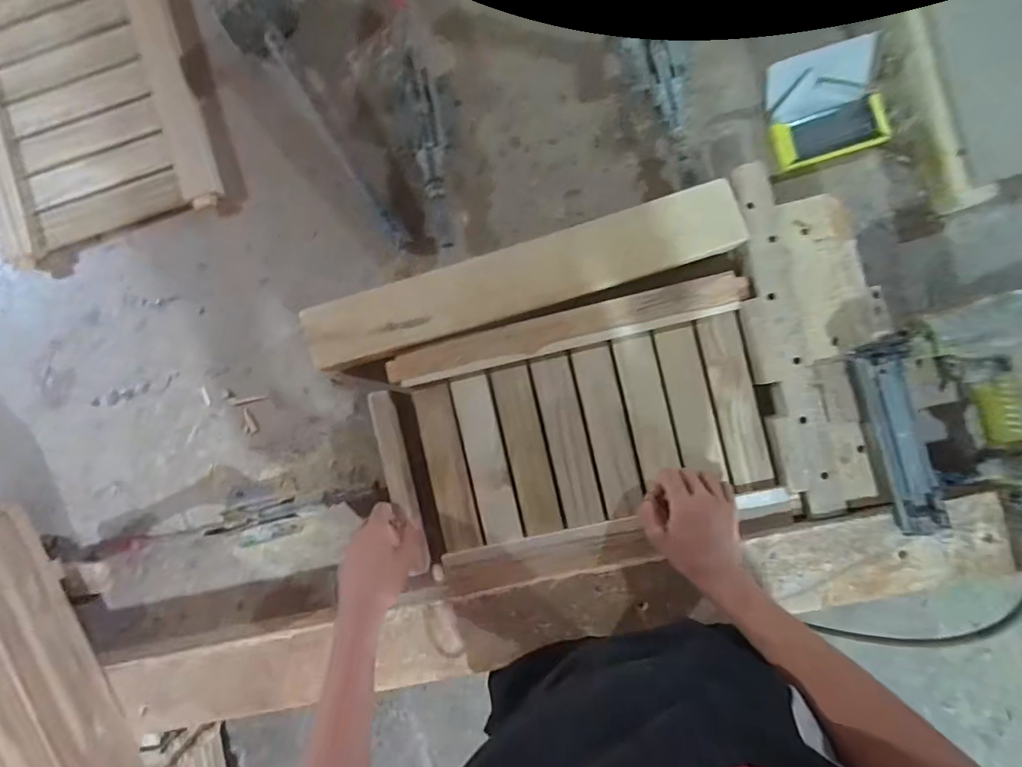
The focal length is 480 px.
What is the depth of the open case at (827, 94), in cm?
56.4
